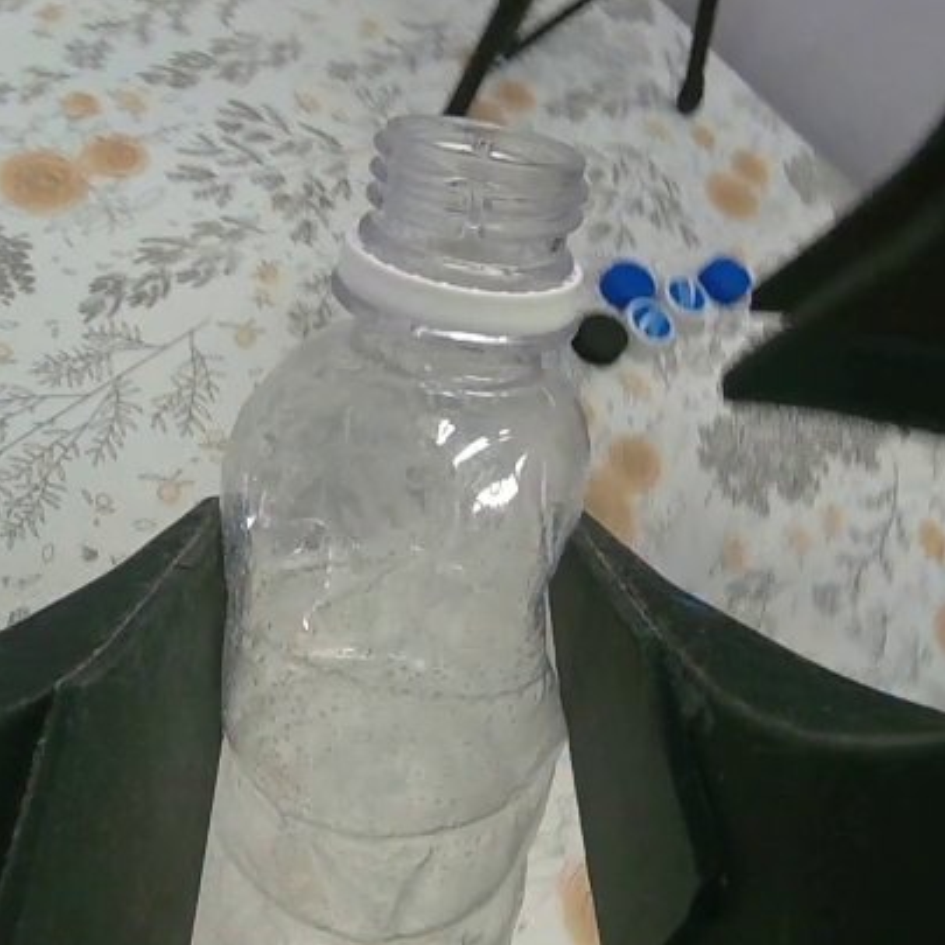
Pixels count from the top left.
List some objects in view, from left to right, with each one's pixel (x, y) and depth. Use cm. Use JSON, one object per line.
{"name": "black bottle cap", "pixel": [600, 339], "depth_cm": 49.1}
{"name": "blue bottle cap", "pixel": [624, 281], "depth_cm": 51.8}
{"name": "blue bottle cap", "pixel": [647, 320], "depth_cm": 50.5}
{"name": "blue bottle cap", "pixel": [687, 297], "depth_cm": 52.7}

